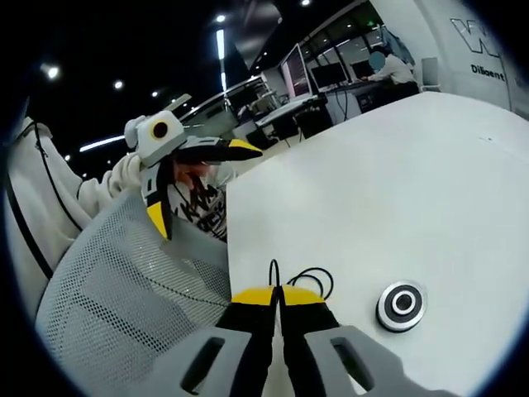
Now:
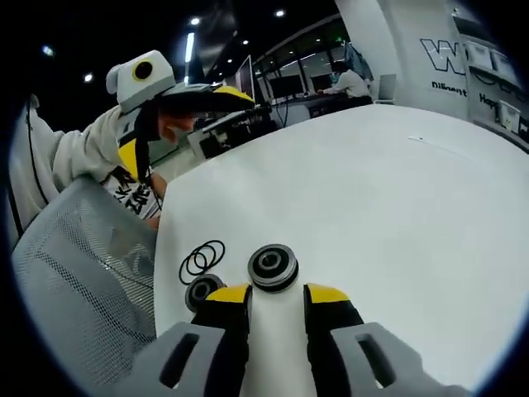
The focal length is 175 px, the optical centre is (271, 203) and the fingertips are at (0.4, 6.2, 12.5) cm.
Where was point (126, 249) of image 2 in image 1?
[189, 265]
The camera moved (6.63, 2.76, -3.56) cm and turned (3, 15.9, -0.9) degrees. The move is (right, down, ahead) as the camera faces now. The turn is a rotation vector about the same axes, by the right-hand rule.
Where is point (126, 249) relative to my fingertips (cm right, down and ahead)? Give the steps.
Match in image 1: (189, 265)
Lens distortion: too large to triangulate
Depth by eye ≈ 20.1 cm
Right of the camera ≈ -23.2 cm
Down from the camera ≈ 7.4 cm
Offset = (right, down, depth) − fingertips = (-23.2, 7.4, 20.1) − (0.4, 6.2, 12.5) = (-23.6, 1.2, 7.6) cm
Between the fingers? no
